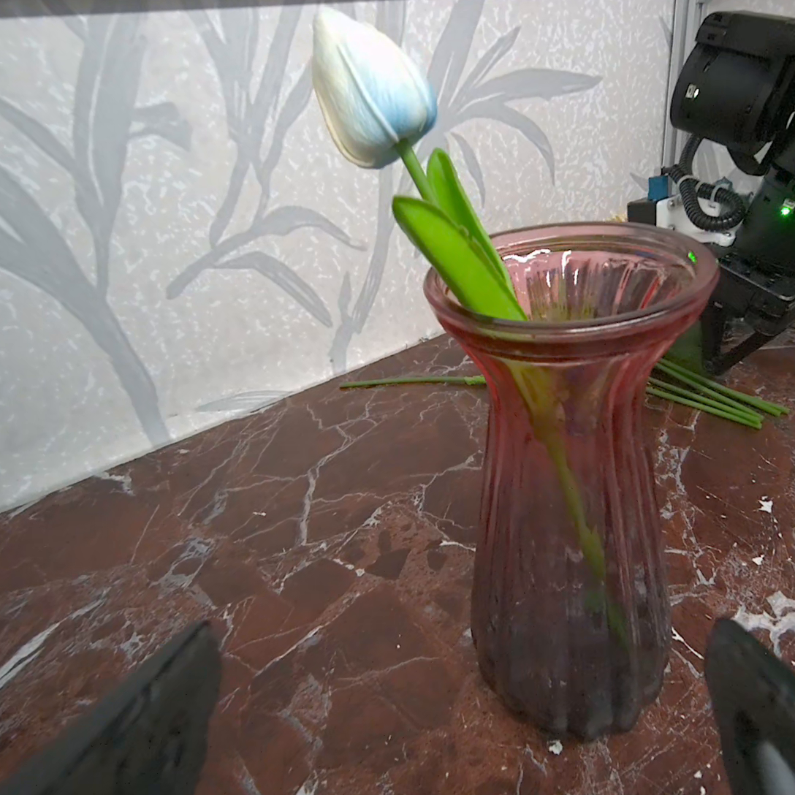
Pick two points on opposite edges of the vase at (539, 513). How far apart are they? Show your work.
True size ≈ 21.9 cm
Opposite edges: (514, 711), (578, 224)
Size in the image = sqrt((578 - 514)^2 + (711 - 224)^2) = 491 px
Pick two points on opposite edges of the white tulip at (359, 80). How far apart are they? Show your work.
True size ≈ 3.0 cm
Opposite edges: (323, 113), (399, 47)
Size in the image = sqrt((399 - 323)^2 + (113 - 47)^2) = 101 px
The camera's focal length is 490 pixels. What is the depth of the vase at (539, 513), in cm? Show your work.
Depth = focal length * true size / size in the image = 490 * 21.9 / 491 = 21.9 cm
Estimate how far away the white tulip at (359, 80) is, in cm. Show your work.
Depth = focal length * true size / size in the image = 490 * 3.0 / 101 = 14.6 cm
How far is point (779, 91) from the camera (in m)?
0.30
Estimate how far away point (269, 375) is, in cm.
57.6
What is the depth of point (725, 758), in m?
0.09
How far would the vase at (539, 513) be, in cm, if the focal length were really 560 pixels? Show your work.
Depth = focal length * true size / size in the image = 560 * 21.9 / 491 = 25.0 cm
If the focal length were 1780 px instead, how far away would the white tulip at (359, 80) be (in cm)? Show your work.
Depth = focal length * true size / size in the image = 1780 * 3.0 / 101 = 52.9 cm
